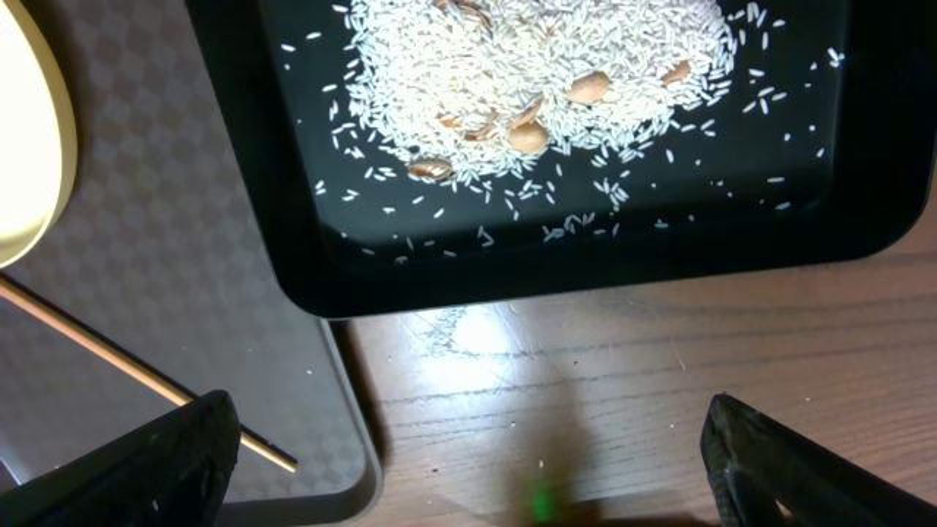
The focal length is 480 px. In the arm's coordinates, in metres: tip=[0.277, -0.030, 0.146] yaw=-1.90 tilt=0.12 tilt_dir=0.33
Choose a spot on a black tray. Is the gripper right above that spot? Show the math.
Black tray: at (854, 191)
Where the gripper would land: (488, 229)
Error right in the image ≈ 0.162 m
Error up in the image ≈ 0.027 m
Image right, in the arm's axes = (cos(yaw), sin(yaw)) = (cos(-1.90), sin(-1.90)) = (-0.323, -0.946)
Image up, in the arm's axes = (-sin(yaw), cos(yaw)) = (0.946, -0.323)
Move = error right × image right + error up × image up = 0.162 × (-0.323, -0.946) + 0.027 × (0.946, -0.323) = (-0.027, -0.162) m
Goal = tip + move = (0.277, -0.030) + (-0.027, -0.162) = (0.250, -0.192) m
Distance to move = √((-0.027)² + (-0.162)²) = 0.164 m
Lined up (within 0.02 m)? 0.164 ≥ 0.02, so no
